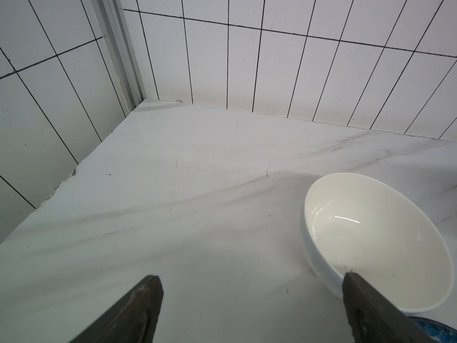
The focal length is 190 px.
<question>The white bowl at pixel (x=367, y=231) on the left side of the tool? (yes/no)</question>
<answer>no</answer>
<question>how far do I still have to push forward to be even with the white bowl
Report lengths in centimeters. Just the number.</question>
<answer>9.4</answer>
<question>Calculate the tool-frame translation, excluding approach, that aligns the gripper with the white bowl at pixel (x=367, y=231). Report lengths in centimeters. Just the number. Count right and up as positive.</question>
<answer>[13.0, -5.7]</answer>
